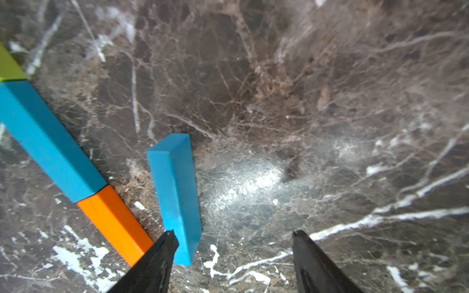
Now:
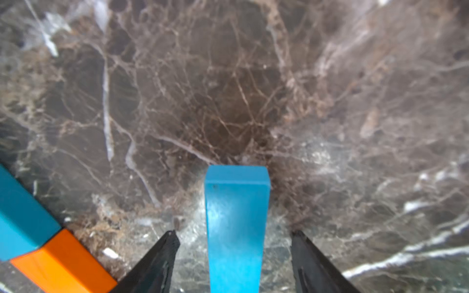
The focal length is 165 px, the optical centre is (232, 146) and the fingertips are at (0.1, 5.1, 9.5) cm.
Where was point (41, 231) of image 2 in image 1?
[95, 183]
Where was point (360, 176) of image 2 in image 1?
[322, 142]
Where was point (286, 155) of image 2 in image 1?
[260, 126]
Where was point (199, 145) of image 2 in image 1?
[196, 120]
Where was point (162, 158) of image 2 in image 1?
[171, 130]
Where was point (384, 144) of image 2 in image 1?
[339, 115]
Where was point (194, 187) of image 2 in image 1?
[195, 152]
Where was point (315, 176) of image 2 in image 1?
[285, 143]
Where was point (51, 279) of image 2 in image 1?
[101, 219]
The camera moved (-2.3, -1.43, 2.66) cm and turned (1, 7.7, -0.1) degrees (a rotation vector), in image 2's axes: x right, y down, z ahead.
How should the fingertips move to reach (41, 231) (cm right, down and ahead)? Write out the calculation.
Same point in image 1: (95, 183)
Lens distortion: small
Without the rotation = (95, 183) rotated by (-1, -7.7, 0.1) degrees = (52, 191)
Shift in y = 191 - 231 = -40 px
Pixels from centre = 191 - 146 = 45 px
Depth = (focal length * move down - pixels from centre * move ahead) / shift = (165 * (-1.43) - 45 * 2.66) / (-40) = (-235.95 - 119.7) / (-40) = -355.65 / (-40) = 8.9 cm
Right of the camera ≈ -10.4 cm
Down from the camera ≈ 4.3 cm
From the fingertips = (right, down, depth) - fingertips = (-10.4, 4.3, 8.9) - (0.1, 5.1, 9.5) = (-10.5, -0.8, -0.6) cm
Between the fingers? no
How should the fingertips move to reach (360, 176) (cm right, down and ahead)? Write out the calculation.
Same point in image 1: (322, 142)
Lens distortion: small
Without the rotation = (322, 142) rotated by (-1, -7.7, 0.1) degrees = (295, 145)
Shift in x = 295 - 360 = -65 px
Pixels from centre = 295 - 232 = 63 px
Depth = (focal length * move right - pixels from centre * move ahead) / shift = (165 * (-2.3) - 63 * 2.66) / (-65) = (-379.5 - 167.58) / (-65) = -547.08 / (-65) = 8.4 cm
Right of the camera = (x - centre x) * depth / focal length = (360 - 232) * 8.4 / 165 = 6.5 cm
Down from the camera = (y - centre y) * depth / focal length = (176 - 146) * 8.4 / 165 = 1.5 cm
From the fingertips = (right, down, depth) - fingertips = (6.5, 1.5, 8.4) - (0.1, 5.1, 9.5) = (6.4, -3.6, -1.1) cm
Between the fingers? no
